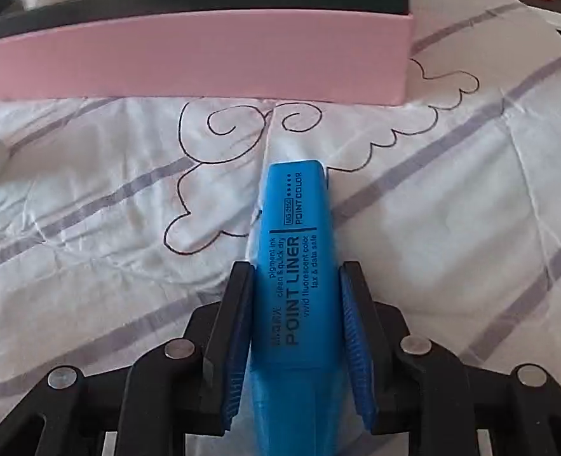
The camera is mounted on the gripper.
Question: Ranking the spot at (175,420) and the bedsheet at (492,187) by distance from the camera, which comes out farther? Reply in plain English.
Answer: It's the bedsheet at (492,187).

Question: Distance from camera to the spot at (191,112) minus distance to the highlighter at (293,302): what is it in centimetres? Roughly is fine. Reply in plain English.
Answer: About 7 cm further away.

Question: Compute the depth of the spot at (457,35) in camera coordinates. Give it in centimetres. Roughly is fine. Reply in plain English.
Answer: 19 cm.

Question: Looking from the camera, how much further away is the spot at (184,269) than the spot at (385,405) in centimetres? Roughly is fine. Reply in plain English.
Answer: About 6 cm.

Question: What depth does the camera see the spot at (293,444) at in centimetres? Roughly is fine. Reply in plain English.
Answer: It's roughly 9 cm from the lens.

